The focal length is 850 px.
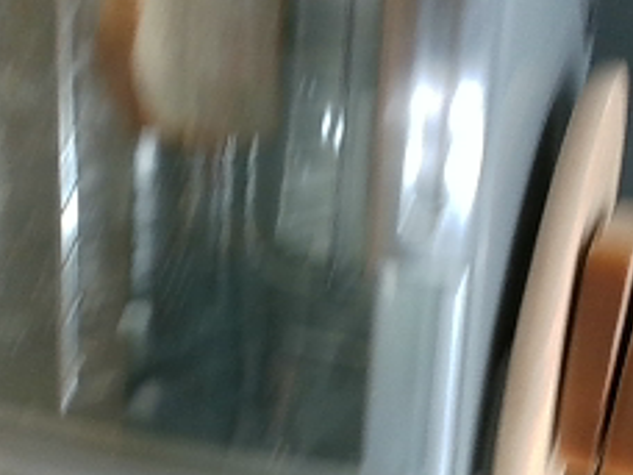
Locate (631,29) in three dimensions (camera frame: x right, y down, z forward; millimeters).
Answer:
(182, -121, 503)

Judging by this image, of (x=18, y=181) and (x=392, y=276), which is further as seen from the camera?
(x=18, y=181)

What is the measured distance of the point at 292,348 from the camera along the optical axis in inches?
9.85

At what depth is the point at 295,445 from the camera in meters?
0.250

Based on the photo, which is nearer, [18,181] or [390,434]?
[390,434]

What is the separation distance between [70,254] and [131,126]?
47 millimetres

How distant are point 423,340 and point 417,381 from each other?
0.039 feet

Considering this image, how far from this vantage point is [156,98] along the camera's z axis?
9.96 inches

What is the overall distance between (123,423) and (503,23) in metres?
0.161

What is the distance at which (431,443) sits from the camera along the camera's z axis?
235 mm

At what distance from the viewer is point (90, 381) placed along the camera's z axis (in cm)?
27.3

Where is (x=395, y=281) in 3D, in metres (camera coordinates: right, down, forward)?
(0.021, 0.012, 0.229)

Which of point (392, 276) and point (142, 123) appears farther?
point (142, 123)

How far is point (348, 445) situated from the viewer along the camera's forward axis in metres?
0.242

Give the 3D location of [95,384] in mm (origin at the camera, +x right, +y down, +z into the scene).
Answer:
(-71, 47, 272)

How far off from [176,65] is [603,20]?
0.341m

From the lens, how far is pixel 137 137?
0.844 ft

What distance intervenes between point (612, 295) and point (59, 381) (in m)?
0.172

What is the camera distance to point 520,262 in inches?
10.87

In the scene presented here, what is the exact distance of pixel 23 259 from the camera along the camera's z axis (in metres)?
0.274

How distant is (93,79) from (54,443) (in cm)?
11.1
